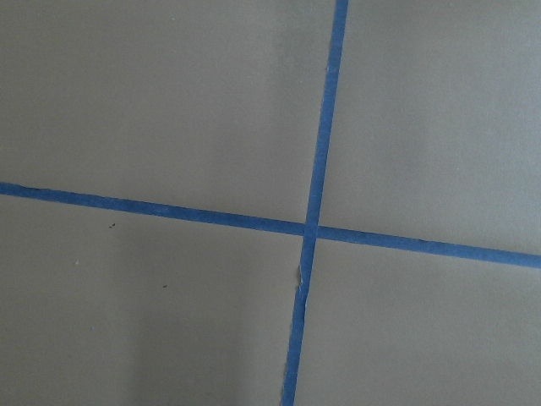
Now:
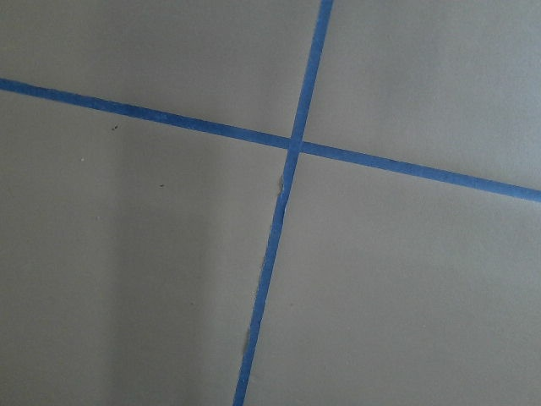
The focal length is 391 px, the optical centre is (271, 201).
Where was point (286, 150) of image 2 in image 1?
[301, 238]
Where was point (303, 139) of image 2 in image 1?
[320, 223]
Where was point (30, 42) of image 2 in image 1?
[24, 143]
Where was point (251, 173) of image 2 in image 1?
[264, 266]
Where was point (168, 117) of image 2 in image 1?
[170, 210]
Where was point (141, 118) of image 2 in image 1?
[141, 213]
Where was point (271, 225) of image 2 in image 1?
[291, 324]
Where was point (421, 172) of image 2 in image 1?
[455, 252]
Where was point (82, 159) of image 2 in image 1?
[76, 262]
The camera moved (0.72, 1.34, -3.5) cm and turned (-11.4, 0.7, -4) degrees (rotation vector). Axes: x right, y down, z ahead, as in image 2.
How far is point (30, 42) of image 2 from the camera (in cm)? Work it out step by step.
Match in image 1: (24, 143)
Lens distortion: small
Corrected for the turn = (24, 143) rotated by (11.4, -0.7, 4) degrees = (11, 40)
Disparity in x = 11 - 30 = -19 px
Pixels from centre = 11 - 271 = -260 px
Depth = (focal length * move right - pixels from centre * move ahead) / disparity = (391 * 0.72 - (-260) * (-3.5)) / (-19) = (281.52 - 910) / (-19) = -628.48 / (-19) = 33.1 cm
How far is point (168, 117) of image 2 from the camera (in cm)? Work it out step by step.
Match in image 1: (170, 210)
Lens distortion: small
Corrected for the turn = (170, 210) rotated by (11.4, -0.7, 4) degrees = (165, 124)
Disparity in y = 124 - 117 = 7 px, too small to triangulate
Depth by eye ≈ 34.4 cm
